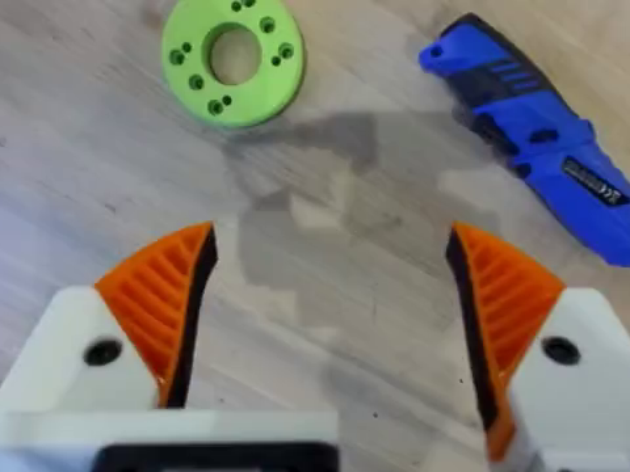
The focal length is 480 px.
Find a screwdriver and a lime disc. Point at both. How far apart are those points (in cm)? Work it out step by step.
Screwdriver: at (537, 131), depth ≈ 30.1 cm
Lime disc: at (234, 59), depth ≈ 32.1 cm
Offset in the image plane ≈ 20.1 cm
Depth offset = 32.1 - 30.1 = 2.0 cm
Straight-line distance = sqrt(offset in the image plane^2 + depth offset^2) = sqrt(20.1^2 + 2.0^2) = 20.2 cm
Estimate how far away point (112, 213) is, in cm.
34.2
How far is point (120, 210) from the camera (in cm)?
34.2
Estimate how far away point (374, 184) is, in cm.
34.2
